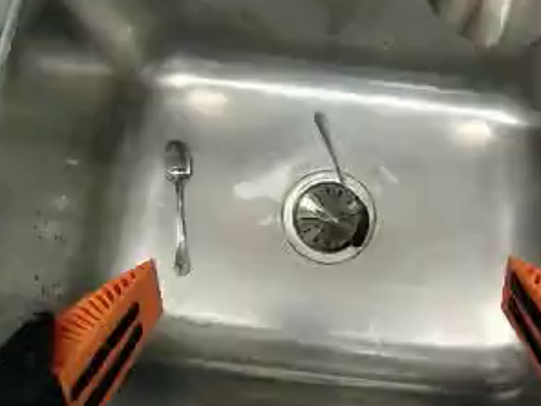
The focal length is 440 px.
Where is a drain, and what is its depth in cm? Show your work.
Pixel: (329, 216)
Edge pixels: (328, 172), (328, 262)
Size in the image = 262 - 172 = 90 px
True size: about 10.8 cm
Distance = focal length * true size / size in the image = 440 * 10.8 / 90 = 52.8 cm
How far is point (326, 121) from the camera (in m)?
0.547
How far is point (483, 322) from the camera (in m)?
0.497
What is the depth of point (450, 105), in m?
0.544
